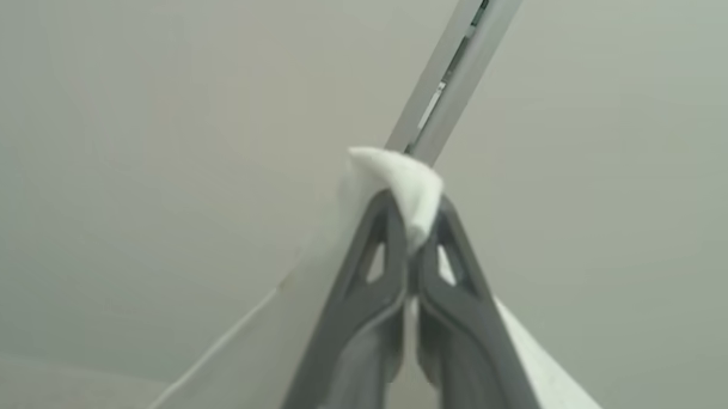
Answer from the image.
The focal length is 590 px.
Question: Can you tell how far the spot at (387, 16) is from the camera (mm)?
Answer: 721

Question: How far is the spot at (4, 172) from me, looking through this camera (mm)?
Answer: 678

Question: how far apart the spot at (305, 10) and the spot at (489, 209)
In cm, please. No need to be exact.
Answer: 39

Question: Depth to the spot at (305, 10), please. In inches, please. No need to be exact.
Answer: 27

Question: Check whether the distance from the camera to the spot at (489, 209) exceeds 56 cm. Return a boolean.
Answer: True

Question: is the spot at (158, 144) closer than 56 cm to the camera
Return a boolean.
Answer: False

